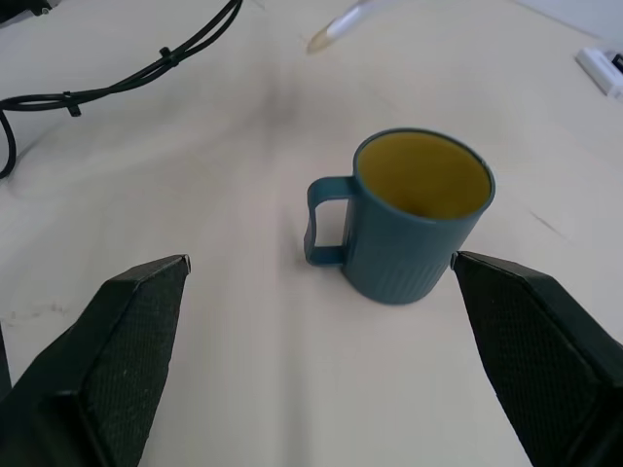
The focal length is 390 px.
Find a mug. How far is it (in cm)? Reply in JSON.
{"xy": [390, 248], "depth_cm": 21.8}
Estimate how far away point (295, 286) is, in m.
0.271
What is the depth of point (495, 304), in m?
0.082
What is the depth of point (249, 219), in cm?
30.7
